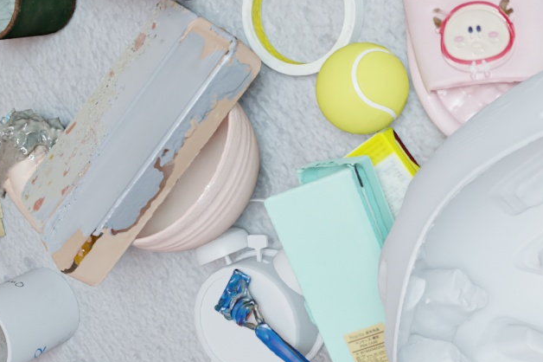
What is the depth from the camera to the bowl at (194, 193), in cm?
63.8
